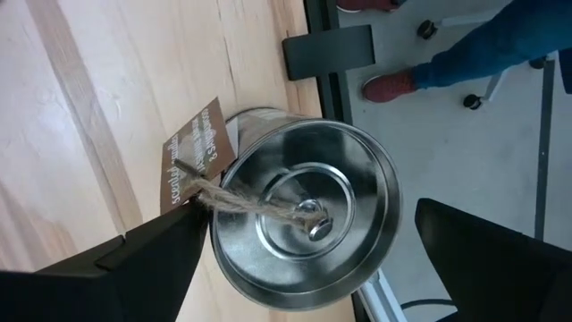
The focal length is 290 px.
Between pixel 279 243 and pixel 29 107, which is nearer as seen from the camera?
pixel 279 243

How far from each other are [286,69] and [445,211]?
131 mm

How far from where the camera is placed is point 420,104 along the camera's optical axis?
117.8 cm

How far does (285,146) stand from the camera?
10.5 cm

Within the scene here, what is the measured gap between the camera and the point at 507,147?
136.0 cm

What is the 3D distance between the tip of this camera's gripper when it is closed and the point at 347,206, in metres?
0.017

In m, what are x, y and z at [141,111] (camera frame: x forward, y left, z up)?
(0.167, 0.085, 0.030)

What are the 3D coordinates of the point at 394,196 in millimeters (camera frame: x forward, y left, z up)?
(118, -43, -13)

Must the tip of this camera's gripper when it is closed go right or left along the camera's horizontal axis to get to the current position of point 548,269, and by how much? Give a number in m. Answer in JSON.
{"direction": "right", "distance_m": 0.043}

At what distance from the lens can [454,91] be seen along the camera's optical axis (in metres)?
1.210

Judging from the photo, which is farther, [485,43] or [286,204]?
[485,43]

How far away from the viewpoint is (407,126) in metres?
1.181

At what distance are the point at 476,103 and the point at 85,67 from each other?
4.616 feet

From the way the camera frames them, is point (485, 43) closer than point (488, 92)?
Yes

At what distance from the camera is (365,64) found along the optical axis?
194 mm

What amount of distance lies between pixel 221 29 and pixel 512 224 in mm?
1824

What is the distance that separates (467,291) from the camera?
0.081 metres

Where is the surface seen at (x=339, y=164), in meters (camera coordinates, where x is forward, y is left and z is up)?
(0.112, -0.020, 0.000)

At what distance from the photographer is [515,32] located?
709 millimetres

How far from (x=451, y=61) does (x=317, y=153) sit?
106.3 cm

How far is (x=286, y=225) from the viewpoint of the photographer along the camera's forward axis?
11.1cm

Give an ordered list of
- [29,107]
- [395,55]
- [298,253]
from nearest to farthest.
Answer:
[298,253] → [29,107] → [395,55]

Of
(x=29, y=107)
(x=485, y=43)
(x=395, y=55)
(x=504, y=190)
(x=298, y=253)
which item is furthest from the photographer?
(x=504, y=190)

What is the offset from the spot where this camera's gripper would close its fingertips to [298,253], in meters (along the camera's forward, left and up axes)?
(0.007, 0.006, -0.017)

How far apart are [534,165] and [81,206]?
6.108ft

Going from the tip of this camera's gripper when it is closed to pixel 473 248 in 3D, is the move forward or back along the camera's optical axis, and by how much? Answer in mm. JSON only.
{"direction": "back", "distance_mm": 31}

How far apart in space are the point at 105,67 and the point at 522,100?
5.530 feet
